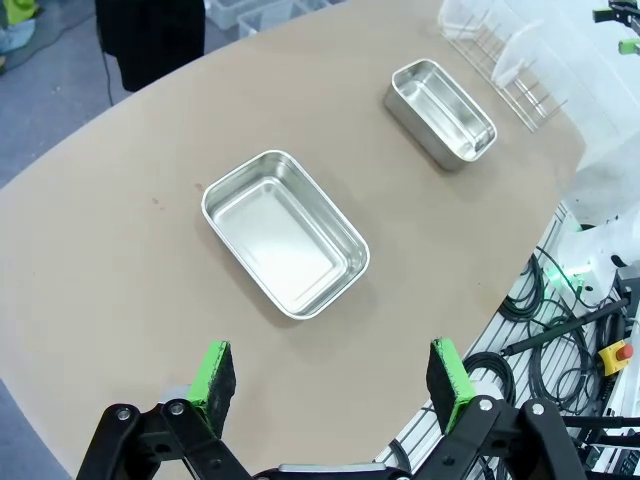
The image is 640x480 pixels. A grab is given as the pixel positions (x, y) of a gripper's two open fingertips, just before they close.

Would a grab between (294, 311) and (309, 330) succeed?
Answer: No

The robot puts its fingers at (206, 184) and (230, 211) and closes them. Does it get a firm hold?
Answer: No

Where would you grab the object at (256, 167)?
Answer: [[303, 222], [328, 188]]

